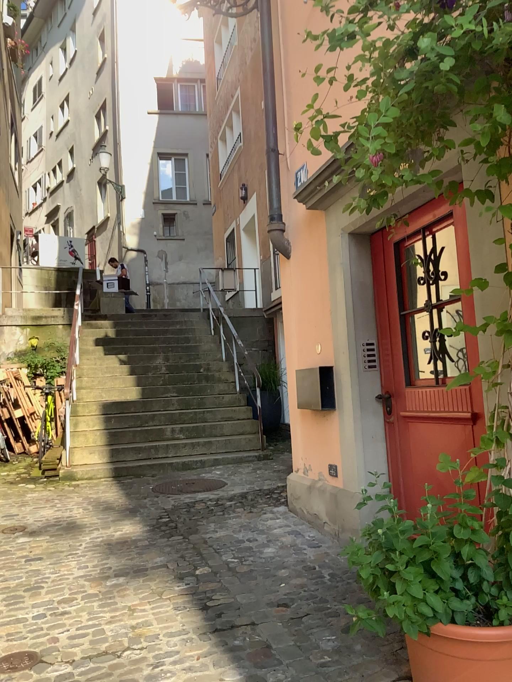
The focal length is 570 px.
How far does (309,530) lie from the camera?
3830mm

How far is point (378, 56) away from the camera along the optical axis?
1851 mm

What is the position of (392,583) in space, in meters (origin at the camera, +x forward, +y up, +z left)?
(1.96, -0.85, -0.47)

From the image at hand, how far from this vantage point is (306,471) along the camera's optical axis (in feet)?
13.6

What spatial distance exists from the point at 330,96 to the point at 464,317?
5.04 ft

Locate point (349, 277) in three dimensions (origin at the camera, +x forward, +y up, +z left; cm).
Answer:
(352, 39, -57)

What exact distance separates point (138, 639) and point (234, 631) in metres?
0.42

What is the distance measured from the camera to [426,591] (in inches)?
70.0

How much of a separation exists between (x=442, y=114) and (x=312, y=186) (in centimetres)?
150

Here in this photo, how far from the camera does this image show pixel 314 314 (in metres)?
4.18

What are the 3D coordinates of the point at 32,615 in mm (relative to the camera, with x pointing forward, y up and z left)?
(2766, -1351, 1099)

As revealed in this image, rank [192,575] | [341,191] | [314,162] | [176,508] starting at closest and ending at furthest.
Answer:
[192,575], [341,191], [314,162], [176,508]

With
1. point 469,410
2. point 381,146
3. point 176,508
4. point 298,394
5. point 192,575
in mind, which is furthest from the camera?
point 176,508

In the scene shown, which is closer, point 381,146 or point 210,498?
point 381,146

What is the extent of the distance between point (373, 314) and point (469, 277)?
115 cm

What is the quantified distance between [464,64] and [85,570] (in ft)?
10.5

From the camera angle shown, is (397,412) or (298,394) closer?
(397,412)

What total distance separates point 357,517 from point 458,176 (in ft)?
6.48

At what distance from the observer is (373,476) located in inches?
87.5

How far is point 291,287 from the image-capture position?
13.8 ft

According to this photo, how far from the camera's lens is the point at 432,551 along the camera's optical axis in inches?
70.0

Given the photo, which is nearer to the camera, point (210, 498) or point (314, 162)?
point (314, 162)

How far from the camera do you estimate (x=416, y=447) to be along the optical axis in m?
3.15
